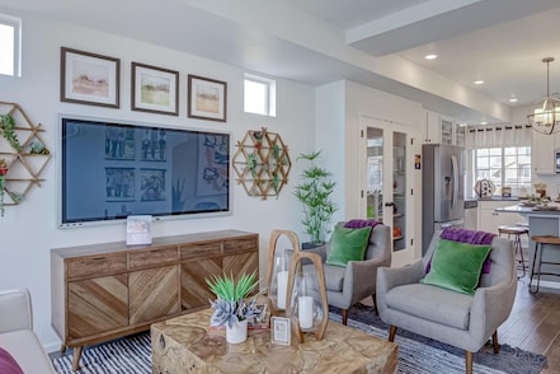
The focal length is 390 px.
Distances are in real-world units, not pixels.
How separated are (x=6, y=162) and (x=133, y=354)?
1.63 m

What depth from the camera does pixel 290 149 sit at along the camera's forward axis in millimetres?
4608

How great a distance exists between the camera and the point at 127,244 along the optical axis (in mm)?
3141

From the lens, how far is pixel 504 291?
7.80 ft

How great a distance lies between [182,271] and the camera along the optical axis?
3.21 meters

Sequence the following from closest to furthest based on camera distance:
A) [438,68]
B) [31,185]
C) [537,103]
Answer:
1. [31,185]
2. [438,68]
3. [537,103]

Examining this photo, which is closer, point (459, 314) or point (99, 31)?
point (459, 314)

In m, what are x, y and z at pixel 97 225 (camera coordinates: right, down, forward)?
(-1.46, 0.32, 3.28)

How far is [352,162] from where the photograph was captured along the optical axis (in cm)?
463

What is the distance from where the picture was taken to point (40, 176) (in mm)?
3065

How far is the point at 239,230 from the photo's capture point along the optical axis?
4.07 m

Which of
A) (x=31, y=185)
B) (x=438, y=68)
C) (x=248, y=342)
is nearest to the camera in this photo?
(x=248, y=342)

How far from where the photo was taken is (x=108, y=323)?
2839 mm

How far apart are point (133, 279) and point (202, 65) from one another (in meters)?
2.13

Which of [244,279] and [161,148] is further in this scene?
[161,148]

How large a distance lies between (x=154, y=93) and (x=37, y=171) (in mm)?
1130

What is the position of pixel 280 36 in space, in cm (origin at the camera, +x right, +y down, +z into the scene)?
(1, -126, 331)

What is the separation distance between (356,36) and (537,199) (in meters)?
3.31

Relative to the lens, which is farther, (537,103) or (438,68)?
(537,103)

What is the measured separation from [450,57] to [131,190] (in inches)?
153

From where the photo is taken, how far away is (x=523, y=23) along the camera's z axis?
11.6 feet

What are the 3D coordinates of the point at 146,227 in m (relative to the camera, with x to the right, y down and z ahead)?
(-1.06, 0.33, 3.24)

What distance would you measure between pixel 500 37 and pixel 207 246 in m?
3.64
